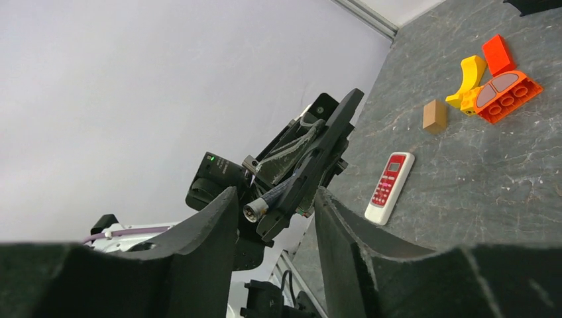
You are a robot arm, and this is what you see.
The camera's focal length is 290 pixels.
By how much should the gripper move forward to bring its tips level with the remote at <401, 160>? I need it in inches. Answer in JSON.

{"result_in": 9.1}

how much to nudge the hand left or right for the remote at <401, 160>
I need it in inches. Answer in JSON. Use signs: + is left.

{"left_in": -8.4}

